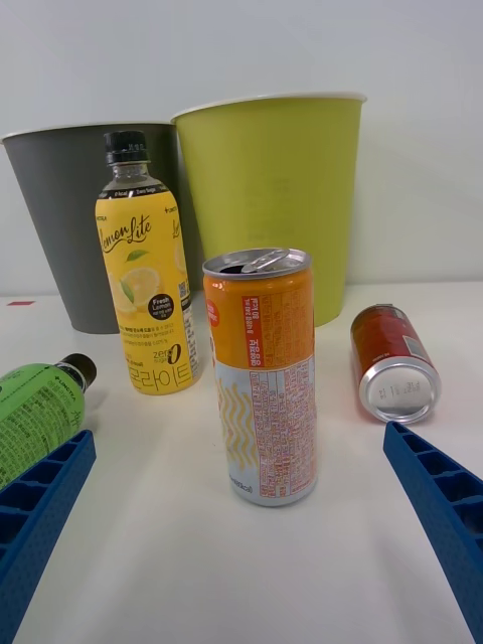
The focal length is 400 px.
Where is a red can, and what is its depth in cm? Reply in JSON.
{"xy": [394, 360], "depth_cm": 25.4}
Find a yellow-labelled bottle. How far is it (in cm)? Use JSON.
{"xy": [144, 269], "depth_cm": 29.5}
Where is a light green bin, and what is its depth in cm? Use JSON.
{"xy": [271, 195], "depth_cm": 37.3}
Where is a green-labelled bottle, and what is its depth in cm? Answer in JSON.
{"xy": [34, 415], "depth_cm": 23.6}
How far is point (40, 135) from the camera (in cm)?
37.2
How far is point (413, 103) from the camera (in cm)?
47.2
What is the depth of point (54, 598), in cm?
18.1
